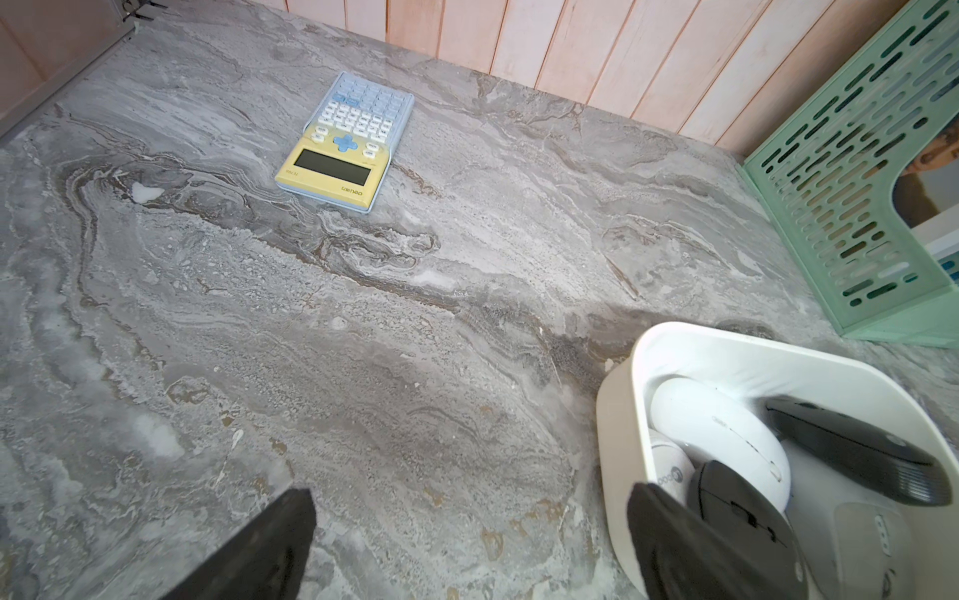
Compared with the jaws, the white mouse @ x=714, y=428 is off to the right.
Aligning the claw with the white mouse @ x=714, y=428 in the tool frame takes 0.178 m to the right and 0.096 m down.
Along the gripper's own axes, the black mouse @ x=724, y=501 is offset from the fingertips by 0.144 m to the right, 0.090 m down and 0.061 m forward.
